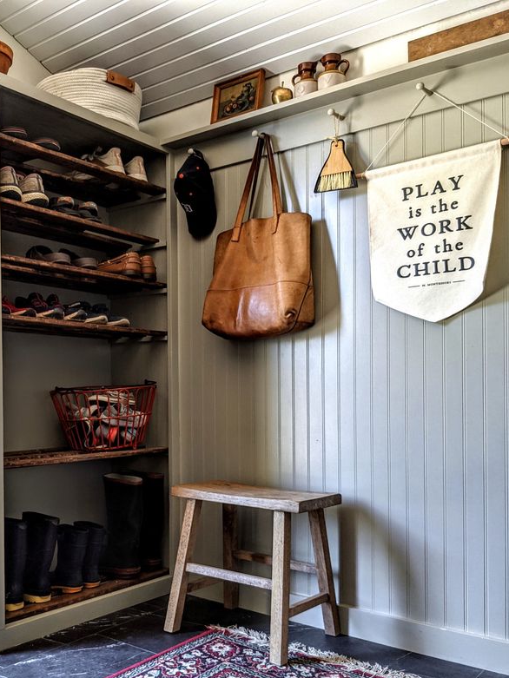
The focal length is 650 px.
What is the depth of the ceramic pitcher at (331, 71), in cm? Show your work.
Edge pixels: (332, 52), (332, 87)
Actual span across the line of sight ≈ 13.5 cm
Span in pixels = 87 - 52 = 35 px
Distance = focal length · actual span / span in pixels = 650 · 13.5 / 35 = 250.7 cm
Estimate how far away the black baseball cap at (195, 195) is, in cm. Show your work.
Edge pixels: (189, 150), (211, 234)
Actual span across the line of sight ≈ 37.9 cm
Span in pixels = √((211 - 189)² + (234 - 150)²) = 87 px
Distance = focal length · actual span / span in pixels = 650 · 37.9 / 87 = 283.2 cm
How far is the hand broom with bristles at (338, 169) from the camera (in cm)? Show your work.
Edge pixels: (335, 137), (335, 191)
Actual span across the line of sight ≈ 20.0 cm
Span in pixels = 191 - 137 = 54 px
Distance = focal length · actual span / span in pixels = 650 · 20.0 / 54 = 240.7 cm
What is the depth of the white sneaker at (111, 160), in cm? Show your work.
Edge pixels: (97, 160), (122, 160)
Actual span across the line of sight ≈ 11.1 cm
Span in pixels = 122 - 97 = 25 px
Distance = focal length · actual span / span in pixels = 650 · 11.1 / 25 = 288.6 cm
